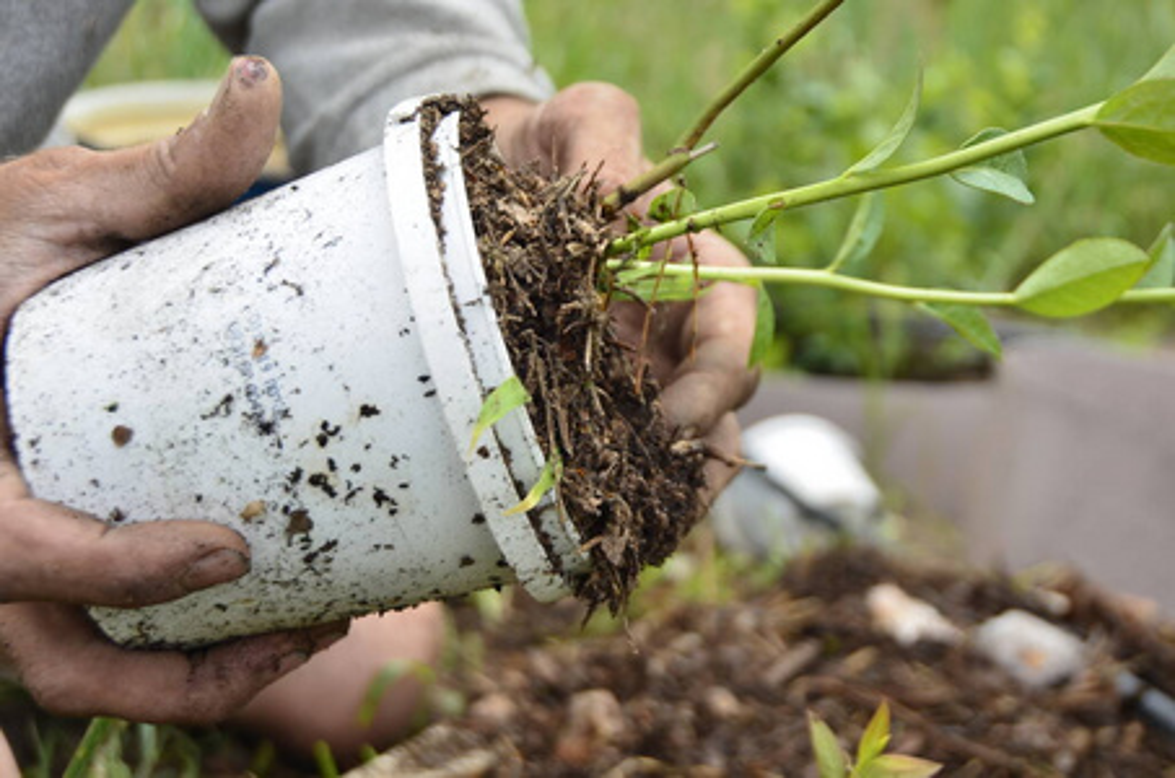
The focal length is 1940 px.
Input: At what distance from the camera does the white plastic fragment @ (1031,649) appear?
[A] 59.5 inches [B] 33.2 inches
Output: B
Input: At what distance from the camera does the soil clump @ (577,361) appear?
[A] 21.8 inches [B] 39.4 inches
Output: A
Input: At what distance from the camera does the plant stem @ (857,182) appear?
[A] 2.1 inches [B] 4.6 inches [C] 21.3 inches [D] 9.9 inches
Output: C
